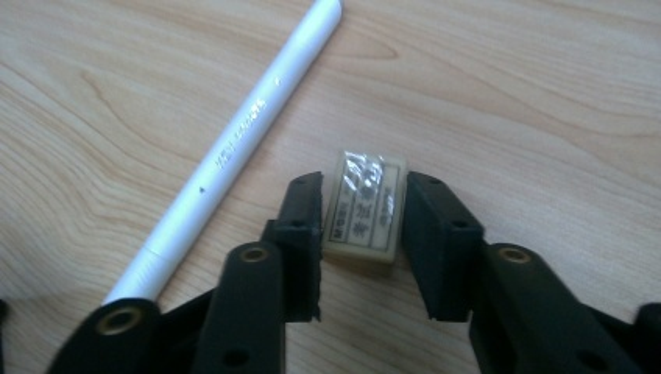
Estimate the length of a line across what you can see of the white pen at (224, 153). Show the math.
Actual size: about 1.3 cm
Edges: (212, 145), (243, 166)
Apparent size = sqrt((243 - 212)^2 + (166 - 145)^2) = 37 px
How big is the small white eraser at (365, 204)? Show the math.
Actual size: about 2.9 cm
Edges: (357, 258), (373, 155)
Apparent size = sqrt((373 - 357)^2 + (258 - 155)^2) = 104 px
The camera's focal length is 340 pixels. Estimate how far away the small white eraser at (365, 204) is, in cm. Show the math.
Distance = focal length * actual size / apparent size = 340 * 2.9 / 104 = 9.5 cm
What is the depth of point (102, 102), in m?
0.14
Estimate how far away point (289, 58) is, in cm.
12.7
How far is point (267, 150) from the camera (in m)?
0.13
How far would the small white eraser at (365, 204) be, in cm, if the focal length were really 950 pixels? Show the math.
Distance = focal length * actual size / apparent size = 950 * 2.9 / 104 = 26.5 cm
